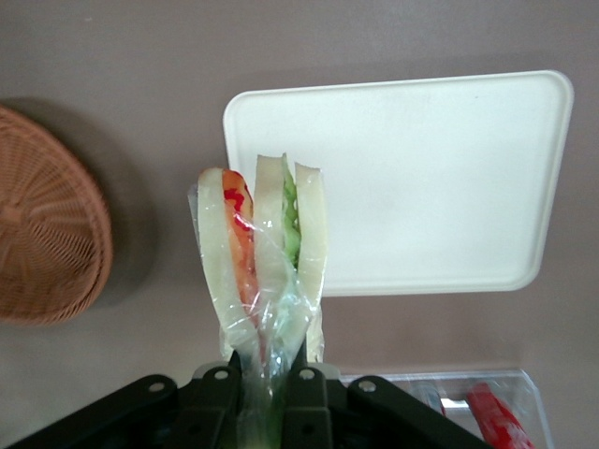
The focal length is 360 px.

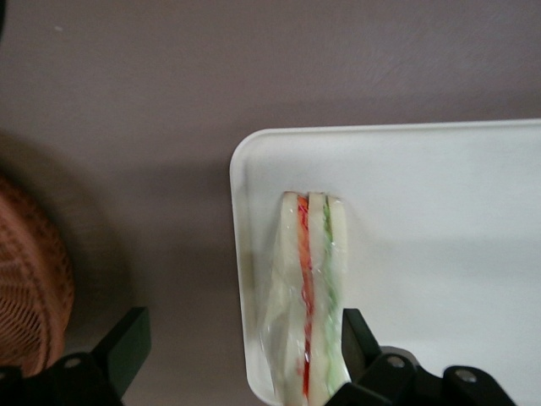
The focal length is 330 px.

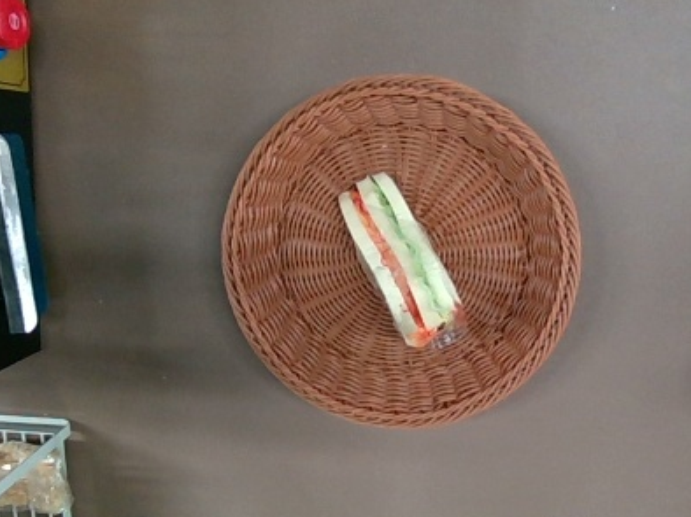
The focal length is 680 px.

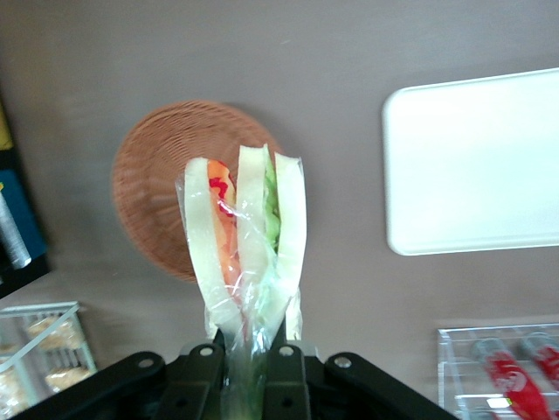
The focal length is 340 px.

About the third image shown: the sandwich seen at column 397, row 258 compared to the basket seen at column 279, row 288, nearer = sandwich
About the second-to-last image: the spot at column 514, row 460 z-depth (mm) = 634
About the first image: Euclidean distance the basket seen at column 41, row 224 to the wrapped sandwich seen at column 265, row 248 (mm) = 466
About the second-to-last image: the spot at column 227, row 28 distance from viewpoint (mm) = 597
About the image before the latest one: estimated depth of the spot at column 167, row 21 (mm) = 604
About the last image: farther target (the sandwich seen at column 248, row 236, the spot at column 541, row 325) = spot at column 541, row 325
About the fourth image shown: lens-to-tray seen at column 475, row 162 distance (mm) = 516
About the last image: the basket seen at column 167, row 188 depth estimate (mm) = 575
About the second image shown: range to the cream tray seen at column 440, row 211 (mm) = 261
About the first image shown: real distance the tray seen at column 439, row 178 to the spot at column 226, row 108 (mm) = 264
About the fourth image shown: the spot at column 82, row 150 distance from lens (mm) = 584
